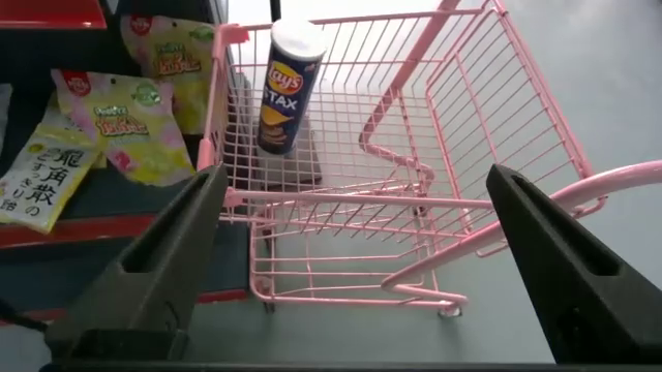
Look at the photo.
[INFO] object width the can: 6.3 centimeters
